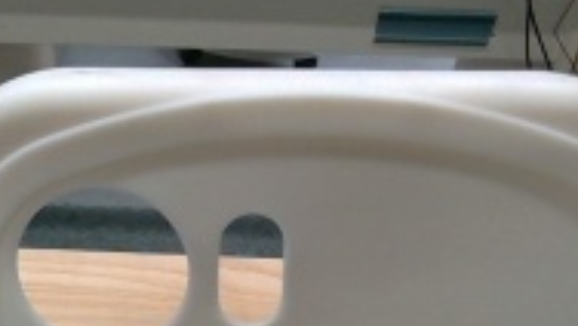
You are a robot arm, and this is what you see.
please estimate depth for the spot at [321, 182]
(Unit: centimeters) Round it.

around 7 cm

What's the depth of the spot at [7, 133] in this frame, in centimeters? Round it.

around 7 cm

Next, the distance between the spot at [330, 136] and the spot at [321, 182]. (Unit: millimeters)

around 5 mm

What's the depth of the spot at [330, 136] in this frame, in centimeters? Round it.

around 7 cm

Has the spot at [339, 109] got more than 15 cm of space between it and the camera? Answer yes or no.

no

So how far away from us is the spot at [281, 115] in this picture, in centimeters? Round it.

around 7 cm

